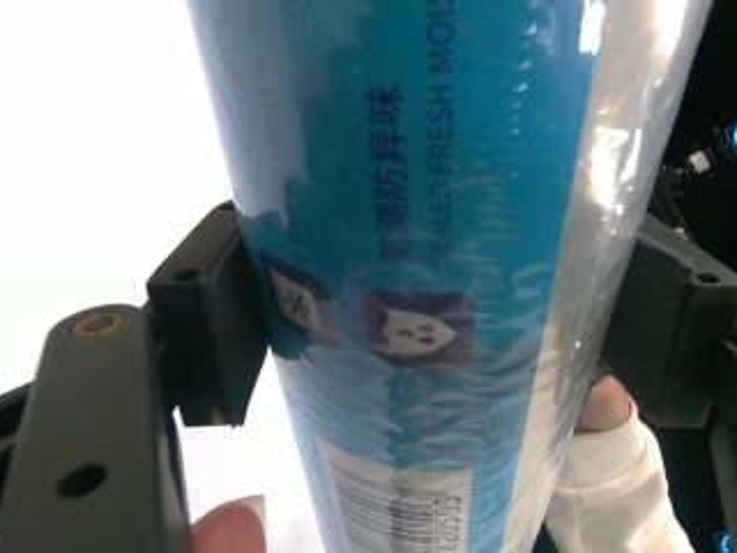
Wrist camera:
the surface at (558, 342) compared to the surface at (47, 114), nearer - The surface at (558, 342).
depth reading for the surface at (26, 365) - 20.0 centimeters.
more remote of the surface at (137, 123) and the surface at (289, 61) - The surface at (137, 123).
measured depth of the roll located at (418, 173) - 5.8 centimeters.
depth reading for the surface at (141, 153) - 31.5 centimeters.
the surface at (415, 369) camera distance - 7.7 centimeters.
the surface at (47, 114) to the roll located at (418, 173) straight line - 28.3 centimeters.
